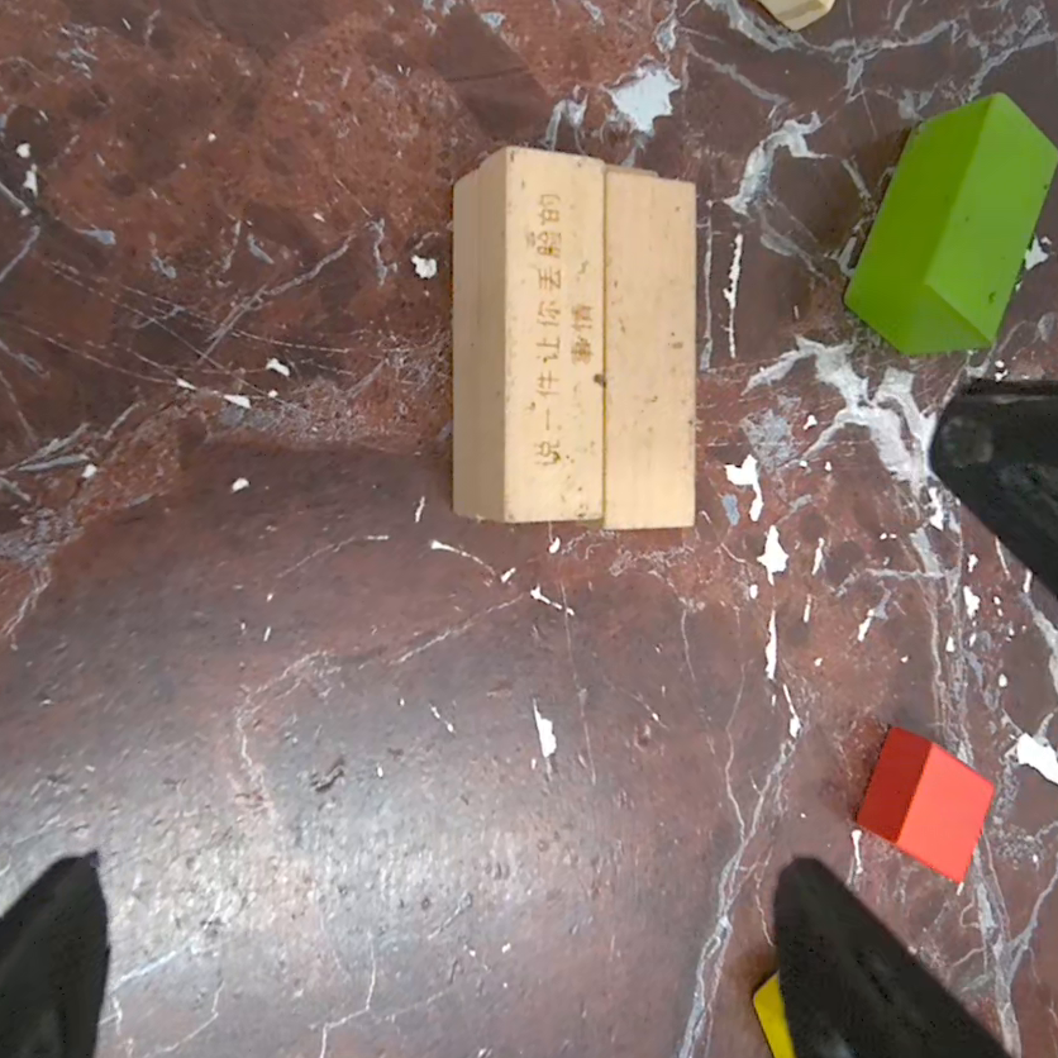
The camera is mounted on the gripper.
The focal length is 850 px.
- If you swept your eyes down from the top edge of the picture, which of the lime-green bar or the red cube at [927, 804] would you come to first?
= the lime-green bar
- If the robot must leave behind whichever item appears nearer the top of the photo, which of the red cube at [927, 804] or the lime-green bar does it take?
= the red cube
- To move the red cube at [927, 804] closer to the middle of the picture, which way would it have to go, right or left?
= left
